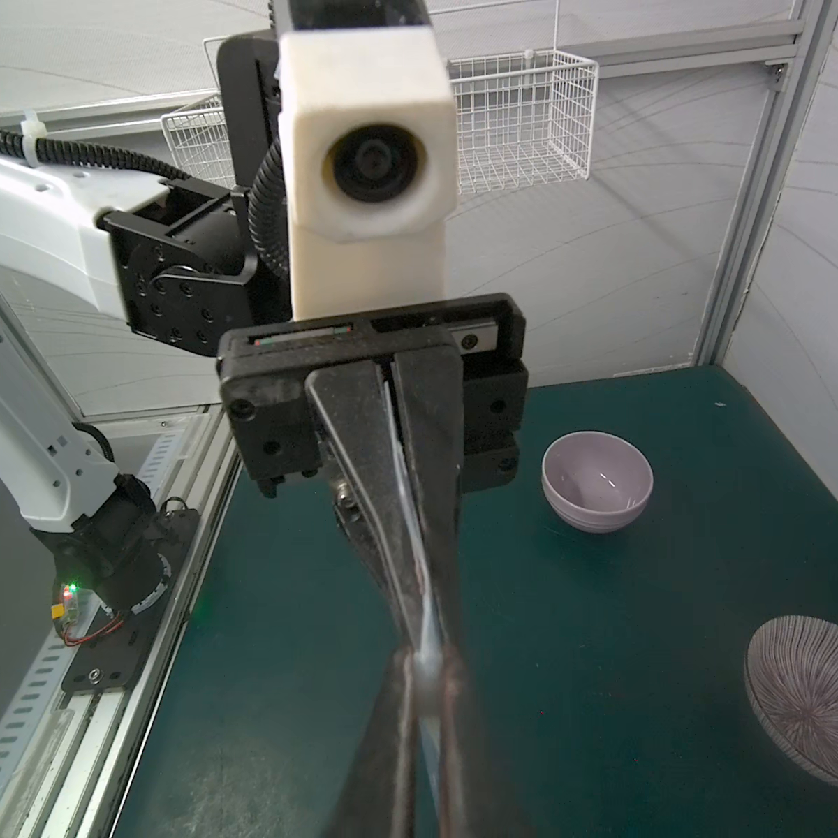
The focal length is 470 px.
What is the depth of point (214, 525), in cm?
59.4
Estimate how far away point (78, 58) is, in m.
0.52
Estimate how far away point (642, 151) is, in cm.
58.4
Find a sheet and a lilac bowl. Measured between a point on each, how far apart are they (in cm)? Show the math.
Sheet: at (409, 522), depth ≈ 10.9 cm
Lilac bowl: at (596, 480), depth ≈ 57.6 cm
Gap across the image ≈ 22.4 cm
Depth gap = 57.6 - 10.9 = 46.7 cm
Straight-line distance = sqrt(gap across the image^2 + depth gap^2) = sqrt(22.4^2 + 46.7^2) = 51.8 cm
